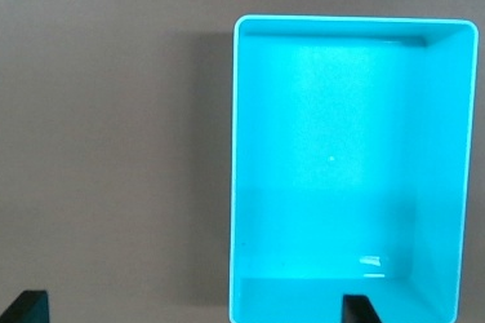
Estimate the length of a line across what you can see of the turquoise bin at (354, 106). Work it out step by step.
Real size ≈ 25.6 cm
Opposite edges: (233, 170), (467, 175)
Apparent size = √((467 − 233)² + (175 − 170)²) = 234 px
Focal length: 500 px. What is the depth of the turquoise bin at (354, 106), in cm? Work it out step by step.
Distance from the camera = focal length × real size / apparent size = 500 × 25.6 / 234 = 54.7 cm
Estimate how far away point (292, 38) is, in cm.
58.4
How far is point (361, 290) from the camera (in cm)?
58.8
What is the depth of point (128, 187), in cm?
60.0
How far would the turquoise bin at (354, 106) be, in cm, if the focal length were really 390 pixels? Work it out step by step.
Distance from the camera = focal length × real size / apparent size = 390 × 25.6 / 234 = 42.7 cm
